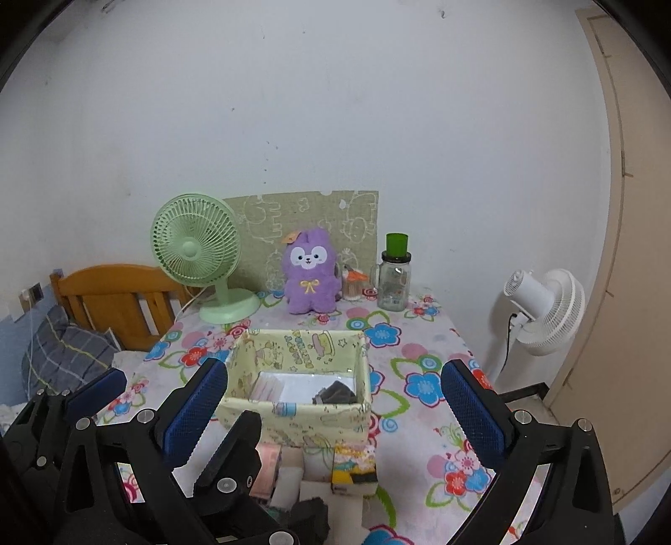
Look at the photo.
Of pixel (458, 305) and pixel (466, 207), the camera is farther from pixel (458, 305).
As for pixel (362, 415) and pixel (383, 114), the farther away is pixel (383, 114).
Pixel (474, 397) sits 7.7 cm from the camera.
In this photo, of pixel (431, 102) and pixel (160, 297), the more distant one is pixel (160, 297).
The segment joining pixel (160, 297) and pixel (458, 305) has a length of 102.2 cm.
